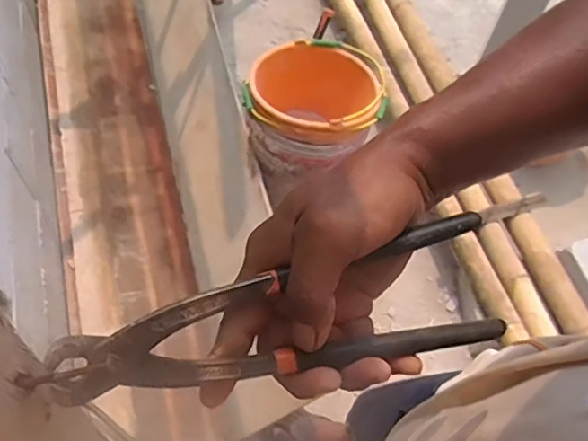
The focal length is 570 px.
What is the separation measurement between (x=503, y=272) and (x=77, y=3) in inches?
72.53

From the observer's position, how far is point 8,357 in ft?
0.78

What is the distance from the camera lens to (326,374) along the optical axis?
0.28 m

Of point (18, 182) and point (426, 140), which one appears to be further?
point (18, 182)

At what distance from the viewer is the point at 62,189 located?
5.586 feet

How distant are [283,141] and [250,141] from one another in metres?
0.12

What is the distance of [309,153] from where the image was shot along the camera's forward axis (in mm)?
1402

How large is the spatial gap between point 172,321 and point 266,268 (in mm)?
50

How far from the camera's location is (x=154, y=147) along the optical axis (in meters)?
1.89

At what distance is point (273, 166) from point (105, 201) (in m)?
0.56

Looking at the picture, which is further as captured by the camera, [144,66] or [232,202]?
[144,66]

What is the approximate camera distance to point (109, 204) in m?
1.70

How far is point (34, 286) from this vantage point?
1285 millimetres

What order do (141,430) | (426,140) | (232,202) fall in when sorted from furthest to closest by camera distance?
(232,202), (141,430), (426,140)

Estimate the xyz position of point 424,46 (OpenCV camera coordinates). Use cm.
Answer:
(46.6, -62.3, 204.6)

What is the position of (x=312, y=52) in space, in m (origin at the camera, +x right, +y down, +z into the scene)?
(0.049, -0.438, 1.492)

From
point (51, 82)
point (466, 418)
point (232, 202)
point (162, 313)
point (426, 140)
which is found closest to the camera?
point (162, 313)

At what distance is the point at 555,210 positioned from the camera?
168.5 centimetres

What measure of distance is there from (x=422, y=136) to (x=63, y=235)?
151.9 cm

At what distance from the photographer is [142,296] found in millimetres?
1555

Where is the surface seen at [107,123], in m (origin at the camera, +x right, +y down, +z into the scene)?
(-0.620, -0.322, 1.893)

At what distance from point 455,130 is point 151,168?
163.8cm

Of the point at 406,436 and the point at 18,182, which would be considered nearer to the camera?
the point at 406,436
